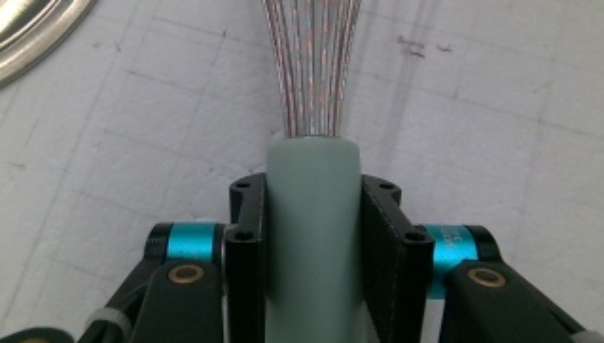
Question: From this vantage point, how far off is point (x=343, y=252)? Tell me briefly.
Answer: Point (x=343, y=252) appears at a camera distance of 3.1 in.

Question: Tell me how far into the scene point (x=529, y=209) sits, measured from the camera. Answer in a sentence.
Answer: In this image, the depth of point (x=529, y=209) is roughly 4.6 in.

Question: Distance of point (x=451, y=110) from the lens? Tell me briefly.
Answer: Judging by eye, point (x=451, y=110) is 4.8 in from the camera.

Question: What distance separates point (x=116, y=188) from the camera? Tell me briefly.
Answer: From the lens, point (x=116, y=188) is about 4.6 in away.

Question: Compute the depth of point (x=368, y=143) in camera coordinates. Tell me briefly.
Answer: The picture puts point (x=368, y=143) at a depth of 4.7 in.

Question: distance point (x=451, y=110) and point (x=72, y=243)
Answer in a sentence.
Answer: The real-world distance between point (x=451, y=110) and point (x=72, y=243) is approximately 4.5 in.

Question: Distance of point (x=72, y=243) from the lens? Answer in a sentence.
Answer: From where the picture was taken, point (x=72, y=243) is about 4.4 in away.

